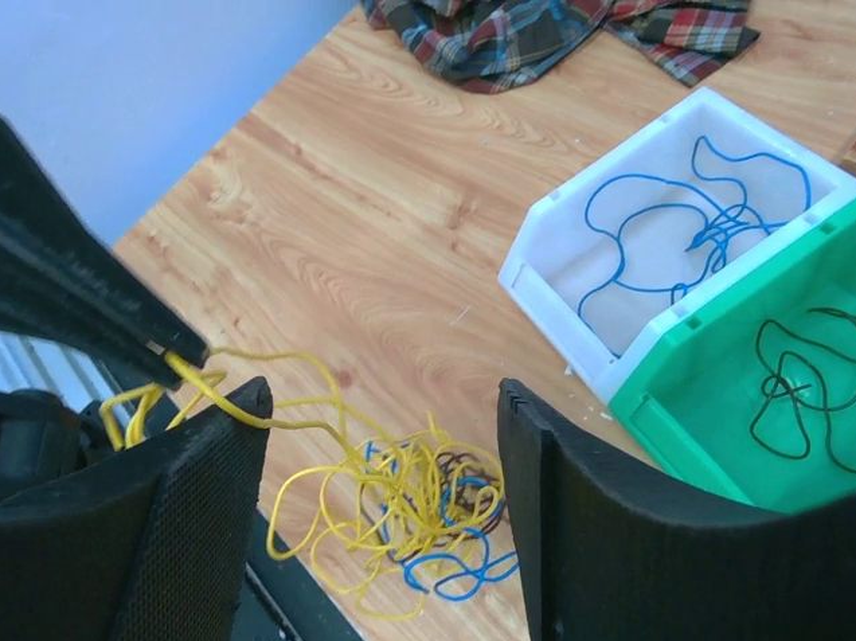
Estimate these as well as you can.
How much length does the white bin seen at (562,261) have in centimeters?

18.4 cm.

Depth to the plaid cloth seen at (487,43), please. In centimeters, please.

54.1 cm.

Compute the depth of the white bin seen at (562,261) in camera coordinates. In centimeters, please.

43.1 cm.

